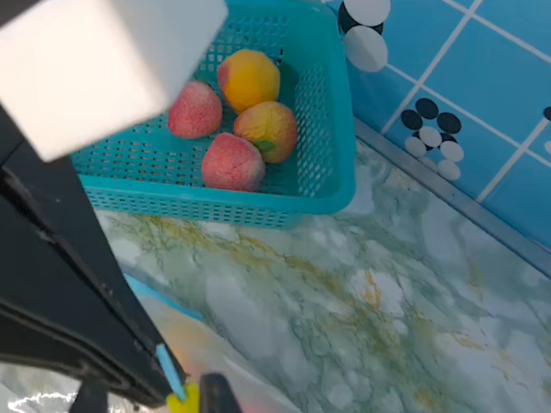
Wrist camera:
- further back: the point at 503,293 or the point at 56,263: The point at 503,293.
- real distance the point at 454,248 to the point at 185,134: 30 cm.
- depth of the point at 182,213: 51 cm.
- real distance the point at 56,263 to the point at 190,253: 40 cm.
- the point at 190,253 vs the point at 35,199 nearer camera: The point at 35,199.
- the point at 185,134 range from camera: 56 cm.
